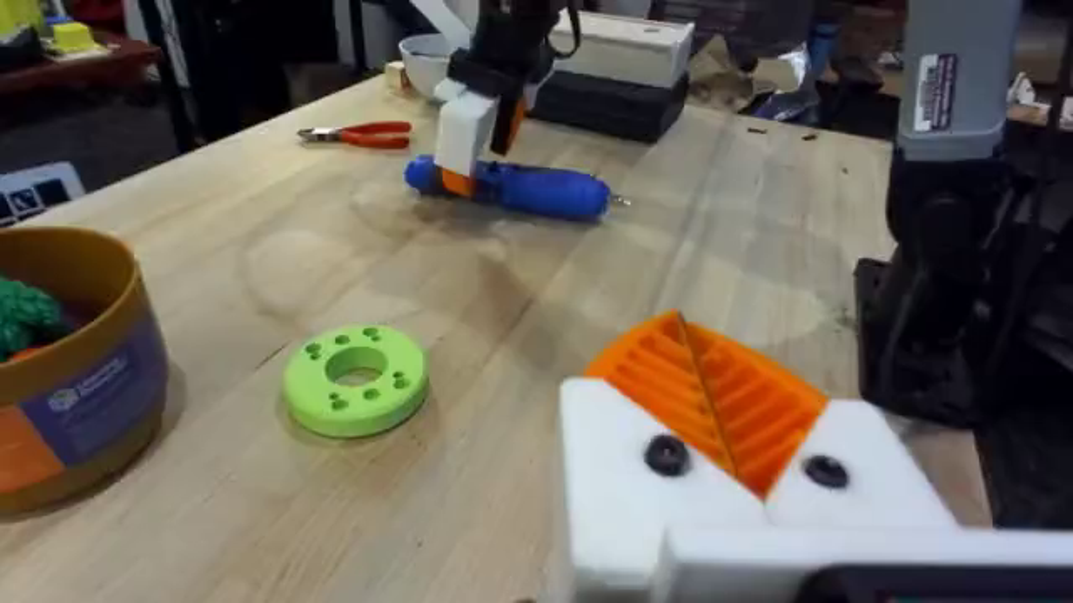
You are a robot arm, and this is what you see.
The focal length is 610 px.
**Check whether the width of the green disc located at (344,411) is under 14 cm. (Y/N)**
Y

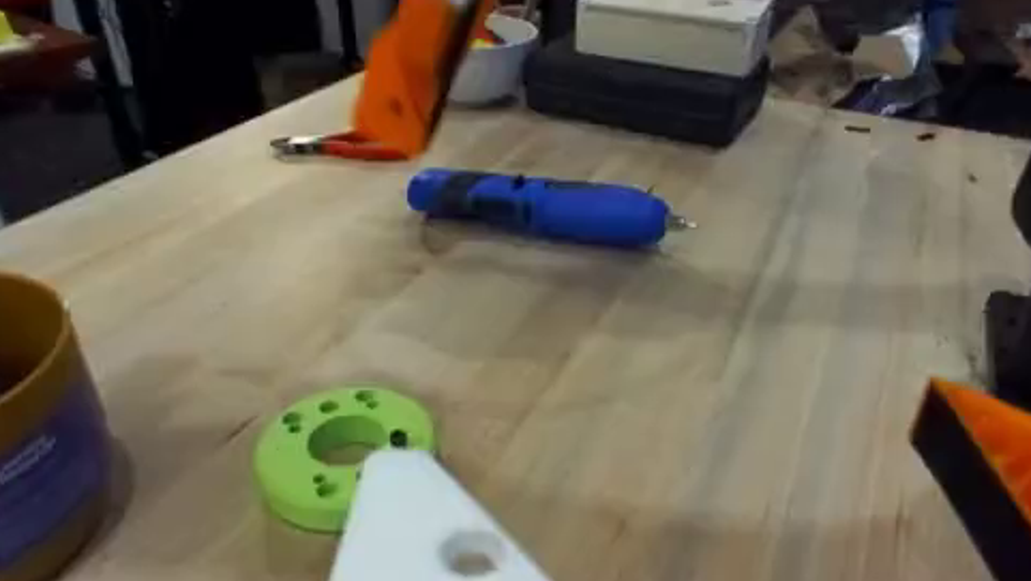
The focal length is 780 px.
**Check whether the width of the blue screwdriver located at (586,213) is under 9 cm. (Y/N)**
Y

